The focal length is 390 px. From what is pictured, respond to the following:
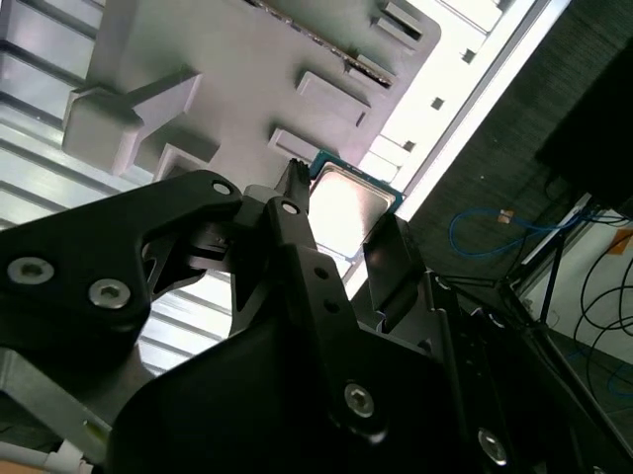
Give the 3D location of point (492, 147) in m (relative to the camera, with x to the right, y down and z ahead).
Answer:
(0.544, -0.266, 1.202)

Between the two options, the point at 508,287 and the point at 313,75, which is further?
the point at 508,287

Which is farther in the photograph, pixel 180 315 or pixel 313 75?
pixel 180 315

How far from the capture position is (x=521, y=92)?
44.07 inches

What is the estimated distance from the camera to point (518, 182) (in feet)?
4.131

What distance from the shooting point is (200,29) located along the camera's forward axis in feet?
0.917

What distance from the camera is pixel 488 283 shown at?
4.564 ft

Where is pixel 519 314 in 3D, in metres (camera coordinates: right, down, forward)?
(0.628, 0.248, 1.196)

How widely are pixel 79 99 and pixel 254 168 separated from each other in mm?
168

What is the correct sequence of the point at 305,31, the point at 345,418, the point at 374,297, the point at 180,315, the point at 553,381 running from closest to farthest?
the point at 345,418, the point at 553,381, the point at 374,297, the point at 305,31, the point at 180,315

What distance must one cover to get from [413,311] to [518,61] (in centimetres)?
27.0

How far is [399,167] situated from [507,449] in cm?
29.0

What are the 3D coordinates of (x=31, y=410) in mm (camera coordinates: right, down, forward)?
(-48, 30, 66)

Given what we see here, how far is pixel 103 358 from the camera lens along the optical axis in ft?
0.217

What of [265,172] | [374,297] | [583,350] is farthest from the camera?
[583,350]

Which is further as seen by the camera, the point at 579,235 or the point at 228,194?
the point at 579,235

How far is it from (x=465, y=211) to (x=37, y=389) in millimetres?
1367

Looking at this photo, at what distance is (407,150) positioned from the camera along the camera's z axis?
13.15 inches

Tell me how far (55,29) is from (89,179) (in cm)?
11.8

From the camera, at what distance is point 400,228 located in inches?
5.69

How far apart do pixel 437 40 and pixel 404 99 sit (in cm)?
4.7

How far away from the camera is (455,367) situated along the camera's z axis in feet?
0.275

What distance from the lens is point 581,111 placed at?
1124mm
